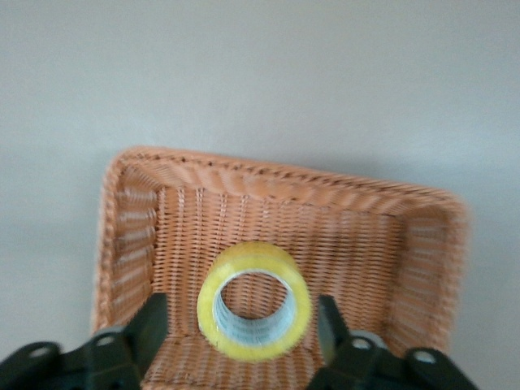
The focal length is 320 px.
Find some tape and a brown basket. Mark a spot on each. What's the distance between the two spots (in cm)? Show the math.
Tape: pixel (248, 340), depth ≈ 32.2 cm
Brown basket: pixel (376, 244), depth ≈ 35.9 cm
Offset in the image plane ≈ 17.3 cm
Depth offset = 35.9 − 32.2 = 3.7 cm
Total distance = √(offset in the image plane² + depth offset²) = √(17.3² + 3.7²) = 17.7 cm
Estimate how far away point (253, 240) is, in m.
0.356
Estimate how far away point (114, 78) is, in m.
0.332
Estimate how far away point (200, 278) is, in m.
0.361
